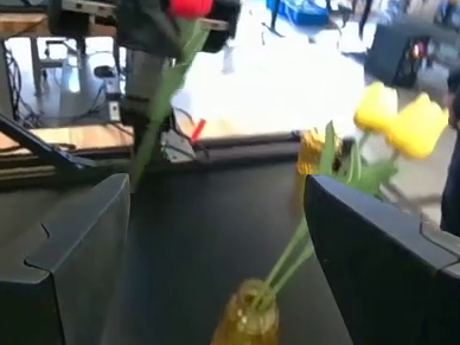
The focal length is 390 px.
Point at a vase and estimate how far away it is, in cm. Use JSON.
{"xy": [248, 325], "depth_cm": 35.1}
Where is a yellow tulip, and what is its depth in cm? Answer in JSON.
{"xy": [420, 123], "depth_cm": 30.1}
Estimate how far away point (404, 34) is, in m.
3.330
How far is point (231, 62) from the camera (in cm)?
390.6
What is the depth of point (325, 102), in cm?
312.7
